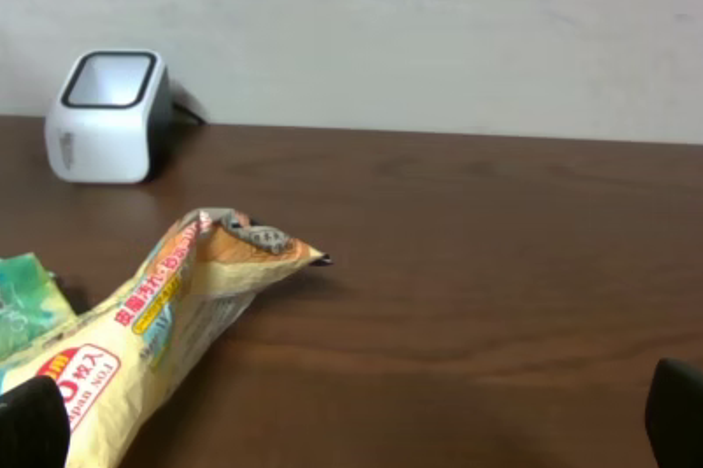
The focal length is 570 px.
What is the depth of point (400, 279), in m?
0.392
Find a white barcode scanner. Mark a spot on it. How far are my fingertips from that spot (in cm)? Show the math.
Where the fingertips would meet: at (344, 423), depth ≈ 9.5 cm
White barcode scanner: at (111, 111), depth ≈ 47.4 cm
Forward = object depth - fingertip depth = 47.4 - 9.5 = 37.9 cm
Right of the fingertips ≈ -19.5 cm
Down from the fingertips ≈ -12.1 cm
Total distance = √(forward² + right² + down²) = √(37.9² + (-19.5)² + (-12.1)²) = 44.3 cm
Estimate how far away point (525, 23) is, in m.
0.547
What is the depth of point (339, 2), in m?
0.548
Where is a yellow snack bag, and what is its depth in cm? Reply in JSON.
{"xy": [118, 360], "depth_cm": 23.3}
